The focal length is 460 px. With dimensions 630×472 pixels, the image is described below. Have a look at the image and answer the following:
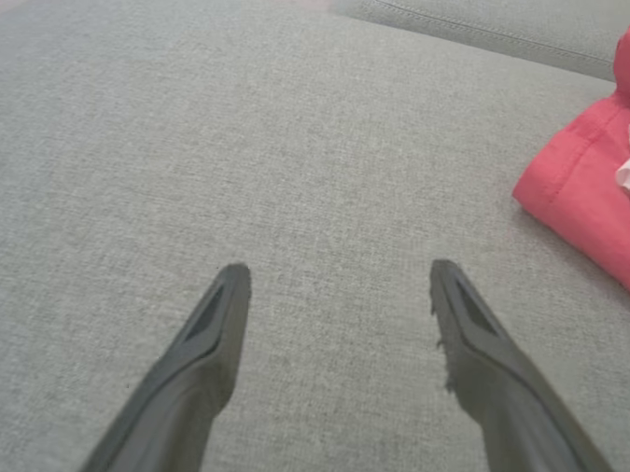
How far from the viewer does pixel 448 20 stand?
0.531m

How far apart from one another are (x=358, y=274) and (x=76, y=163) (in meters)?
0.132

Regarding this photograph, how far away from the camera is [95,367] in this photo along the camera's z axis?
0.147 m

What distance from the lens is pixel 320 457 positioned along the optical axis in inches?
5.41

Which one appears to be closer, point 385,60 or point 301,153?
point 301,153

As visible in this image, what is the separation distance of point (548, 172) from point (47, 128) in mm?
232

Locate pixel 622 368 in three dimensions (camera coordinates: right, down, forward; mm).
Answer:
(117, 51, 166)

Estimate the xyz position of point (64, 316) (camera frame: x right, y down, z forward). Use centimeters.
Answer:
(-8.4, 2.7, 15.6)

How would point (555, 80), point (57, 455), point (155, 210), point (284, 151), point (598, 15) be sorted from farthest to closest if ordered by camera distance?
point (598, 15)
point (555, 80)
point (284, 151)
point (155, 210)
point (57, 455)

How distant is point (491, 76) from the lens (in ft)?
1.067

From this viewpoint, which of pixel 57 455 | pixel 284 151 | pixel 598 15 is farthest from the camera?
pixel 598 15

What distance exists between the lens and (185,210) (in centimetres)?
19.1

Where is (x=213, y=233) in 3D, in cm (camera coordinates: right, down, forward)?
(-4.0, -0.1, 18.5)

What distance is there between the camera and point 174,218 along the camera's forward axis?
18.7 centimetres

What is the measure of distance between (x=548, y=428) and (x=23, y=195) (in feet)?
0.661

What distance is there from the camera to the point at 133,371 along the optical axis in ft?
0.484

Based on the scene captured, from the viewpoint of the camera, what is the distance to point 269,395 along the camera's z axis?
147mm

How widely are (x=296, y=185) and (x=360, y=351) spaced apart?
84 millimetres

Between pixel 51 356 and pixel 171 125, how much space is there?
0.407ft

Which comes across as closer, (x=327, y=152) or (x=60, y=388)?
(x=60, y=388)

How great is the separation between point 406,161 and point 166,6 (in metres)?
0.229

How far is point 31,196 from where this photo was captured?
0.618 feet
